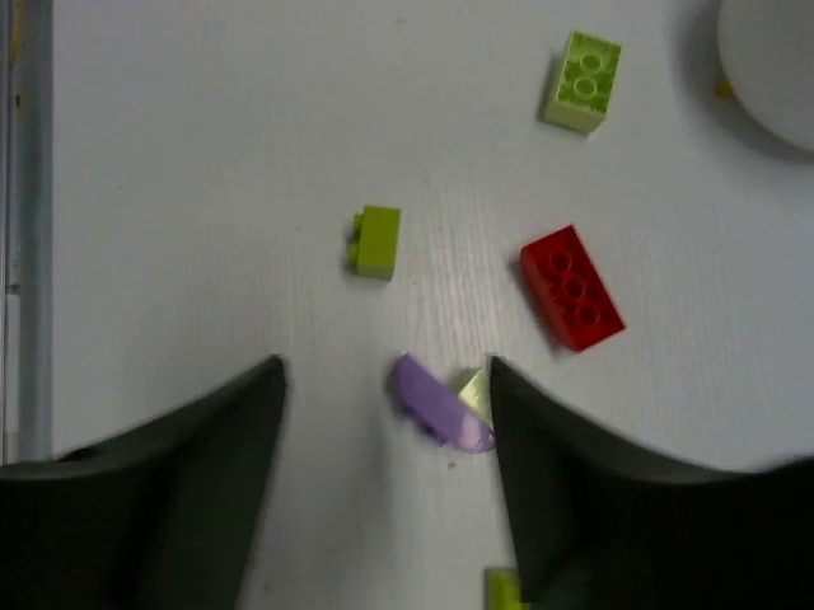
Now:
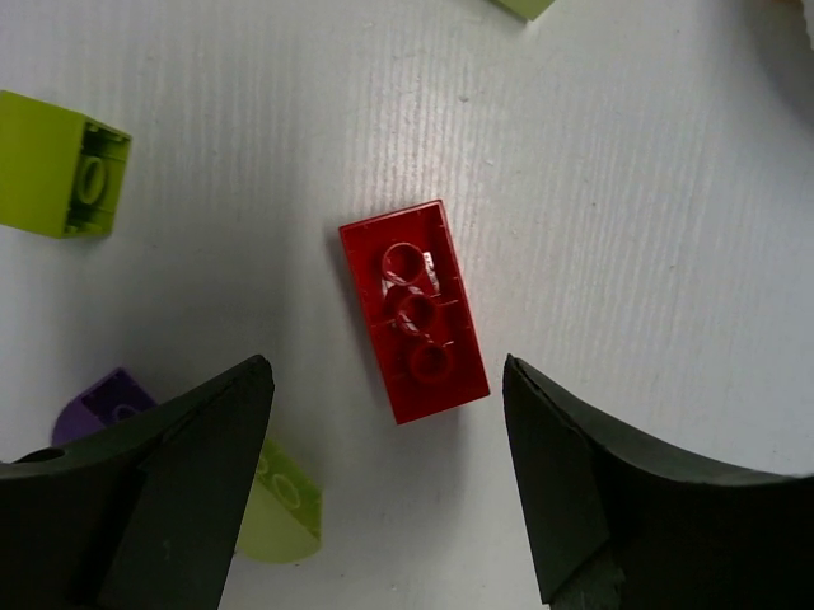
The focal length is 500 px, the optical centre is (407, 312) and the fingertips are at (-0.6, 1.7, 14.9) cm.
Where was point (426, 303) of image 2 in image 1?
[576, 282]
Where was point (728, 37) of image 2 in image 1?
[701, 120]
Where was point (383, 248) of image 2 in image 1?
[548, 254]
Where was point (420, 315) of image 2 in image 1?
[574, 290]
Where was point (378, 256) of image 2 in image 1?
[545, 260]
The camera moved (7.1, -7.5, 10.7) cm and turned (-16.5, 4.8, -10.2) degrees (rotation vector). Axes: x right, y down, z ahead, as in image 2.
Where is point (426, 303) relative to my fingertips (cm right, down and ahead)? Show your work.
Match in image 1: (576, 282)
Lens distortion: small
Without the rotation = (576, 282) rotated by (16.5, -4.8, 10.2) degrees = (554, 163)
Disparity in y = 163 - 303 = -140 px
Pixels from centre = 163 - 312 = -149 px
Depth = (focal length * move down - pixels from centre * move ahead) / disparity = (500 * (-7.5) - (-149) * 10.7) / (-140) = (-3750 - (-1594.3)) / (-140) = -2155.7 / (-140) = 15.4 cm
Right of the camera = (x - centre x) * depth / focal length = (426 - 407) * 15.4 / 500 = 0.6 cm
Down from the camera = (y - centre y) * depth / focal length = (303 - 312) * 15.4 / 500 = -0.3 cm
Offset = (right, down, depth) - fingertips = (0.6, -0.3, 15.4) - (-0.6, 1.7, 14.9) = (1.2, -2.0, 0.5) cm
Between the fingers? no
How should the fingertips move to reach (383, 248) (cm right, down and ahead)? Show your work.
Match in image 1: (548, 254)
Lens distortion: small
Without the rotation = (548, 254) rotated by (16.5, -4.8, 10.2) degrees = (534, 127)
Disparity in x = 534 - 383 = 151 px
Pixels from centre = 534 - 407 = 127 px
Depth = (focal length * move right - pixels from centre * move ahead) / disparity = (500 * 7.1 - 127 * 10.7) / 151 = (3550 - 1358.9) / 151 = 2191.1 / 151 = 14.5 cm
Right of the camera = (x - centre x) * depth / focal length = (383 - 407) * 14.5 / 500 = -0.7 cm
Down from the camera = (y - centre y) * depth / focal length = (248 - 312) * 14.5 / 500 = -1.9 cm
Offset = (right, down, depth) - fingertips = (-0.7, -1.9, 14.5) - (-0.6, 1.7, 14.9) = (-0.1, -3.6, -0.4) cm
Between the fingers? no
